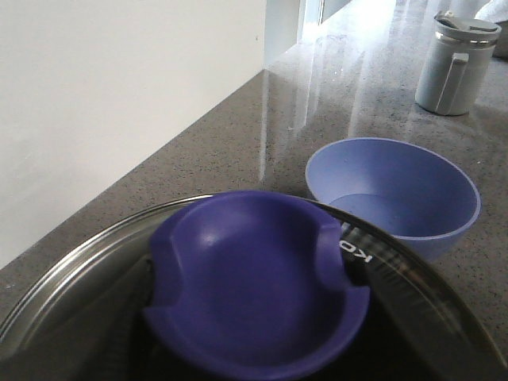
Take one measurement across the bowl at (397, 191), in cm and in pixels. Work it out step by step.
Real span ≈ 14.6 cm
Edge pixels: (323, 147), (469, 227)
Apparent span = sqrt((469 - 323)^2 + (227 - 147)^2) = 166 px
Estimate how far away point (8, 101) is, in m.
0.30
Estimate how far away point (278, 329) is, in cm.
9.4
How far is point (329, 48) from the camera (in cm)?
84.7
